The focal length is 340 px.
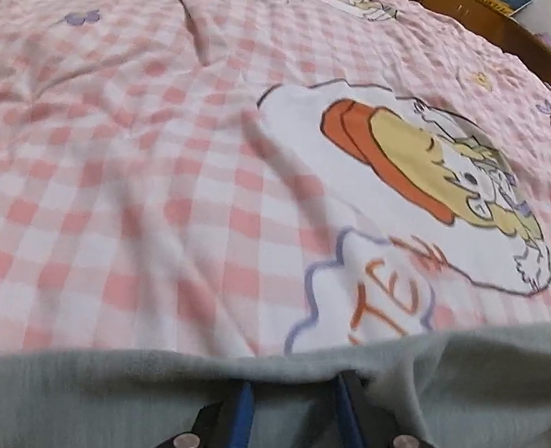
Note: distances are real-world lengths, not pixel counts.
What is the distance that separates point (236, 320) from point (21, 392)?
9.2cm

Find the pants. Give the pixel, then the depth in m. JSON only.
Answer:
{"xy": [86, 422], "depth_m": 0.088}

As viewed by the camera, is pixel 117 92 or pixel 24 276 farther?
pixel 117 92

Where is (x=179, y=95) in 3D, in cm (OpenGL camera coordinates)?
(-8.1, 11.1, -26.5)

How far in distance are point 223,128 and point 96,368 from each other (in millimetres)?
189

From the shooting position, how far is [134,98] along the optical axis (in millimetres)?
252

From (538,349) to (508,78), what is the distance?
81.9cm

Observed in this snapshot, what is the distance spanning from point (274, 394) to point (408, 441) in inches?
2.07

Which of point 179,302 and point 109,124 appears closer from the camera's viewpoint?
point 179,302

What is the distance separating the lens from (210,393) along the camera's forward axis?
3.99 inches

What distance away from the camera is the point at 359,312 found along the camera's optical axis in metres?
0.153

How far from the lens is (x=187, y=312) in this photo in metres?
0.127

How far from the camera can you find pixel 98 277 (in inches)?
5.25

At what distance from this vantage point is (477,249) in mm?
219

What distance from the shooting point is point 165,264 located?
5.37 inches

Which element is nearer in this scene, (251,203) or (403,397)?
(403,397)

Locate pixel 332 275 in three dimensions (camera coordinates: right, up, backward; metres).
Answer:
(0.028, -0.025, -0.163)

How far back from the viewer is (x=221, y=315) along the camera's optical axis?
0.422 ft
